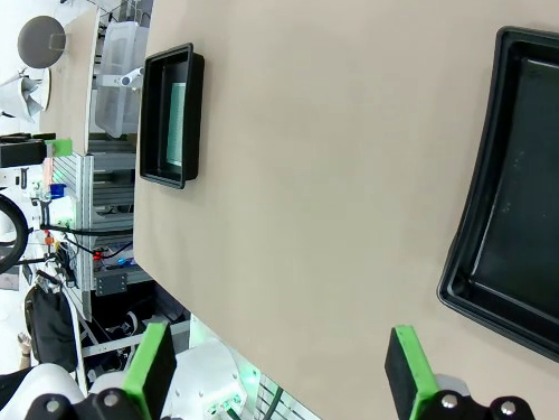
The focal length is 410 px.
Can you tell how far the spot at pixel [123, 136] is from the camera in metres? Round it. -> 1.9 metres
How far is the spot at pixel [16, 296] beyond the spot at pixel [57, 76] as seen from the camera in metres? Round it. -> 0.7 metres
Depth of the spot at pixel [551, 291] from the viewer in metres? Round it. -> 0.2 metres
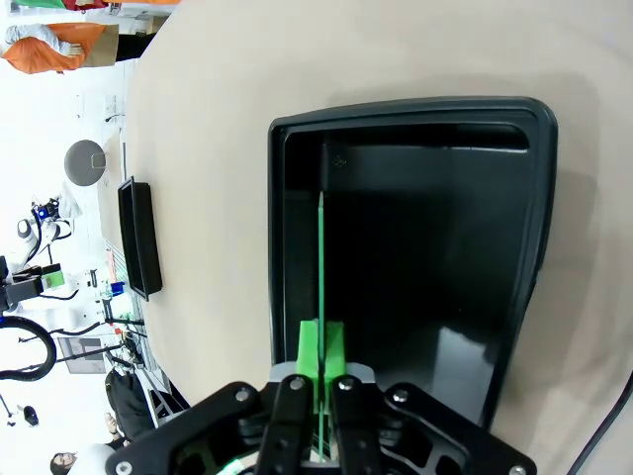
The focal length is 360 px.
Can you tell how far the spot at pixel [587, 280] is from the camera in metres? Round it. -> 0.1 metres
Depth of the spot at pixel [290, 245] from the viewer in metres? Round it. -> 0.2 metres
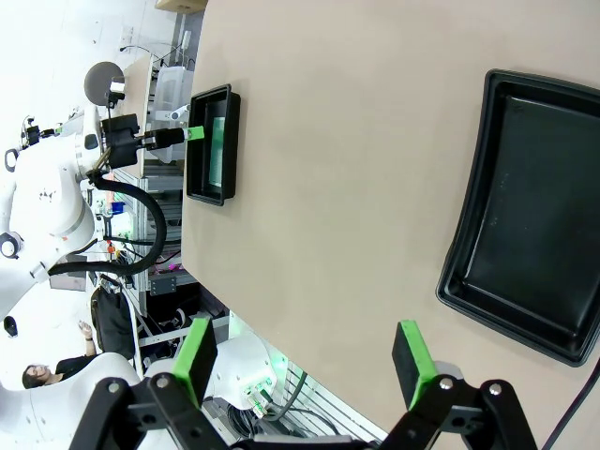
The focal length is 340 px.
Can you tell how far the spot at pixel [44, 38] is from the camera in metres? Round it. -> 1.9 metres
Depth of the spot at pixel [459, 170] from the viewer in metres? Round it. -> 0.3 metres
